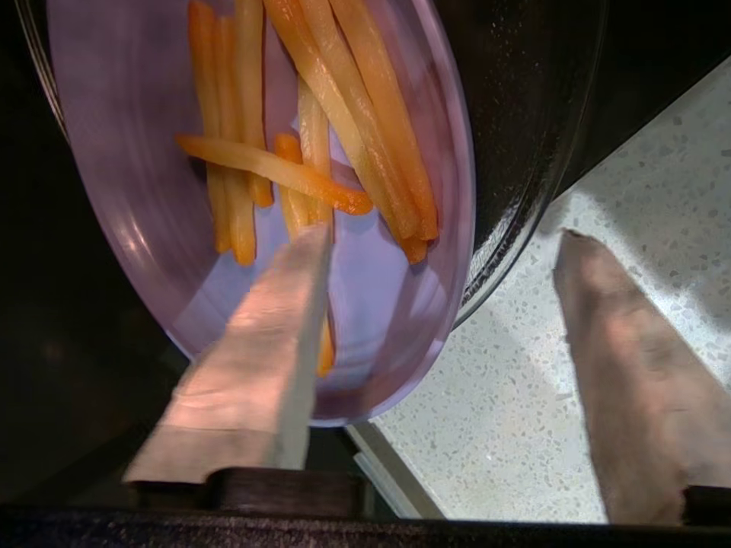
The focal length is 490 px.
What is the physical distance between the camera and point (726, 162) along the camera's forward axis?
146 mm

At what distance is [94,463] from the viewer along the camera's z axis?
27.3 centimetres

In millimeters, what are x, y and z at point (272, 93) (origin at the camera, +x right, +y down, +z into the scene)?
(-29, -57, 157)

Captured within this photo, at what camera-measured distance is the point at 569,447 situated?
0.723 feet

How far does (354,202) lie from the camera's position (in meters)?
0.15

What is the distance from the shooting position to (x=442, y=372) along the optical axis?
25.2 centimetres

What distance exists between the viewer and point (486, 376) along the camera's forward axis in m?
0.23

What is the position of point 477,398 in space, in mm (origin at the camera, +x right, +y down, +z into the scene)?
(56, 63, 244)

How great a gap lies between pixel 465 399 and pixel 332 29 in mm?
185

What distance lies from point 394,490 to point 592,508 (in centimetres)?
12.4

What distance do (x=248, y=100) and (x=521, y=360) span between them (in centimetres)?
15.6

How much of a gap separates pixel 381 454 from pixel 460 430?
6.8 centimetres

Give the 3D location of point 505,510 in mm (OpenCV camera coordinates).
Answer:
(76, 129, 262)

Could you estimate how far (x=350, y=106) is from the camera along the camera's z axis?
13.2 cm

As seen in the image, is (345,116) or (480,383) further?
(480,383)

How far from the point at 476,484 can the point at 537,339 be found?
106 mm

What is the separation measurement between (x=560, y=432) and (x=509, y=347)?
4.6 centimetres

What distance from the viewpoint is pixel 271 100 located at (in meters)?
0.16

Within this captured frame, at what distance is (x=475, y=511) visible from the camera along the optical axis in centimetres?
27.5
